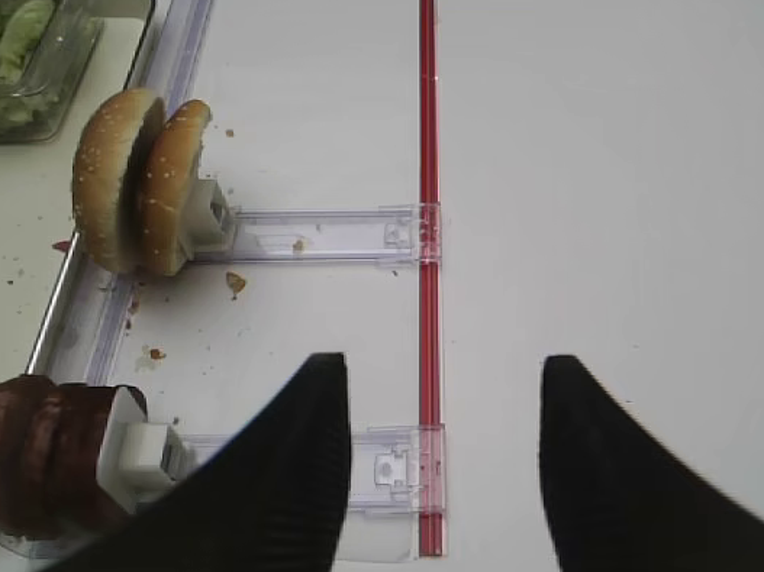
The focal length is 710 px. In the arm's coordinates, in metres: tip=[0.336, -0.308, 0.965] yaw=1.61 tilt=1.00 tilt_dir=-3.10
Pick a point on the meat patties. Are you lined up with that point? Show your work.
Meat patties: at (42, 446)
Going straight down, the gripper lands: below the picture
Offset right in the picture ≈ -0.133 m
Offset up in the picture ≈ 0.033 m
Picture right, in the arm's axes = (cos(yaw), sin(yaw)) = (cos(1.61), sin(1.61)) = (-0.039, 0.999)
Picture up, in the arm's axes = (-sin(yaw), cos(yaw)) = (-0.999, -0.039)
Move = offset right × picture right + offset up × picture up = -0.133 × (-0.039, 0.999) + 0.033 × (-0.999, -0.039) = (-0.028, -0.134) m
Goal = tip + move = (0.336, -0.308) + (-0.028, -0.134) = (0.308, -0.442) m
Distance to move = √((-0.028)² + (-0.134)²) = 0.137 m
Lined up (within 0.02 m)? 0.137 ≥ 0.02, so no
